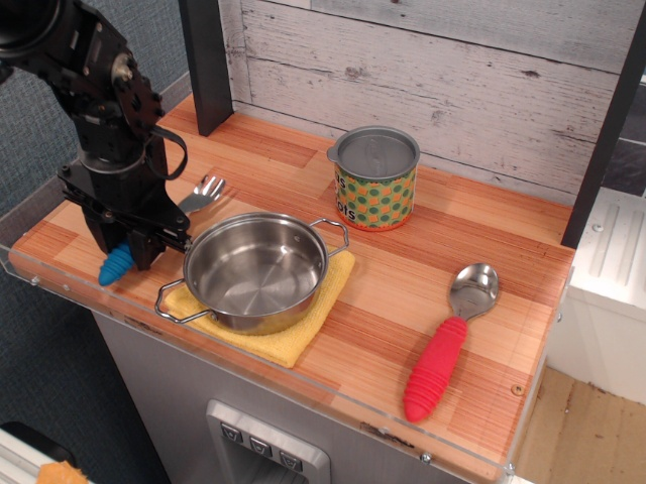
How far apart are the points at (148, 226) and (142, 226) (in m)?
0.005
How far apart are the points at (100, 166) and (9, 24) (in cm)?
13.6
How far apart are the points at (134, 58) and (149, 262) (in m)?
0.159
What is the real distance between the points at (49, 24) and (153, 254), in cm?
23.5
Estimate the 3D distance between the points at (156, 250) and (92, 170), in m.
0.105
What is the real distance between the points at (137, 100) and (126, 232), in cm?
14.5
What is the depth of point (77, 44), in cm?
28.8
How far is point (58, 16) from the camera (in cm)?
24.9
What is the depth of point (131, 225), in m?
0.430
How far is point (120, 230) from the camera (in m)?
0.459
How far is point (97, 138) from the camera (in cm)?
35.9
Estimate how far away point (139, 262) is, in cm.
44.7
